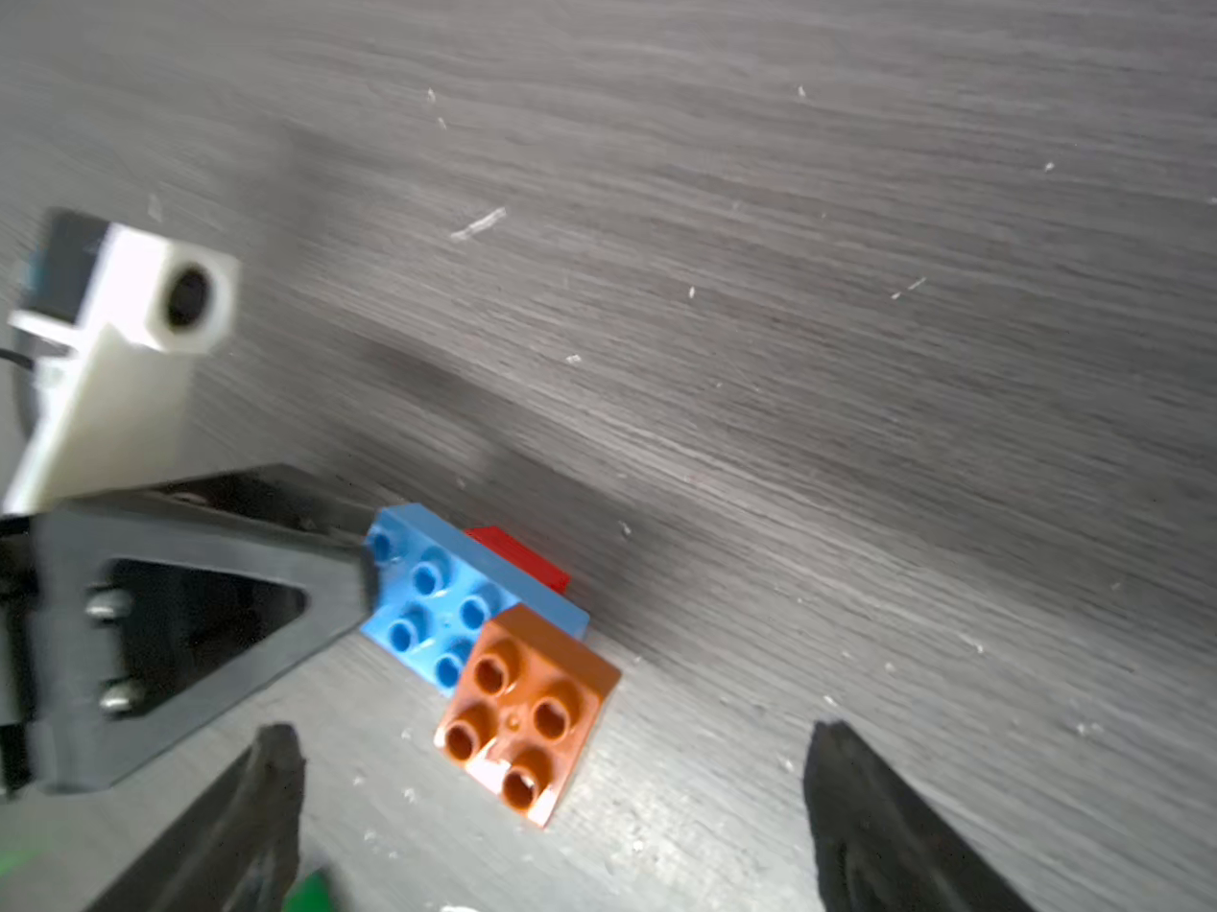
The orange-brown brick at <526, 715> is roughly thirty-one millimetres across.
